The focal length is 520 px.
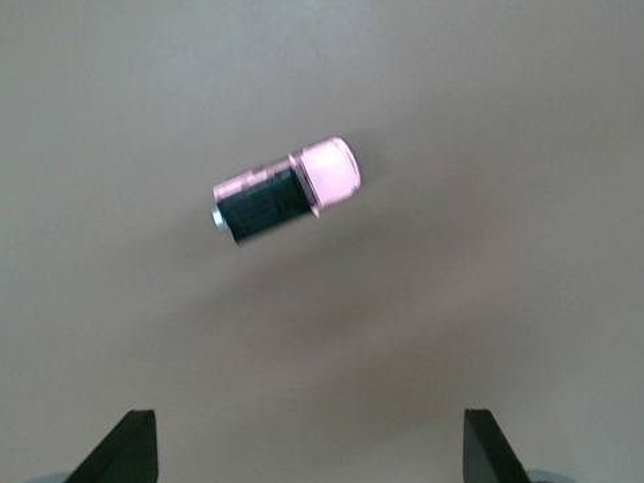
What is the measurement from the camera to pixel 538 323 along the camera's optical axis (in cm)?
44.8

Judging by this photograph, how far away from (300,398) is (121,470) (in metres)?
0.333

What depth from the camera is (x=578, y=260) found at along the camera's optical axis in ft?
1.425

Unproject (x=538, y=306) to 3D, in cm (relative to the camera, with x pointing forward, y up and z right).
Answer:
(44.3, -5.6, 18.7)

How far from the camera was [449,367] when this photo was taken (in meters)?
0.453

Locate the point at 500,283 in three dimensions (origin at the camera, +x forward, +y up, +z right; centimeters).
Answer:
(43.5, -3.5, 15.1)

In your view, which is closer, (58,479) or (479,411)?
(479,411)

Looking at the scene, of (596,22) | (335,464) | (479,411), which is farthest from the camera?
(335,464)

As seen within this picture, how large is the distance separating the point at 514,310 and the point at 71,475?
1.283 ft

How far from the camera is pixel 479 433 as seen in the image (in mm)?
134

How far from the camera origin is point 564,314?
1.467 feet

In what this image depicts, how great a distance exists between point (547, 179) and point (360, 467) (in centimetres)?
30.0

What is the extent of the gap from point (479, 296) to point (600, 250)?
111mm

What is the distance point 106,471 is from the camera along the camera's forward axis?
0.124 meters

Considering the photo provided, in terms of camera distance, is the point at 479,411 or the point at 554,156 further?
the point at 554,156

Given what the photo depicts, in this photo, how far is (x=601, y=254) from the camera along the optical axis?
43.4 cm

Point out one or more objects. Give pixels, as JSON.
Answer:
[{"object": "pink jeep toy", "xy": [285, 189]}]

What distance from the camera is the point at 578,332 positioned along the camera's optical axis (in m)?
0.453
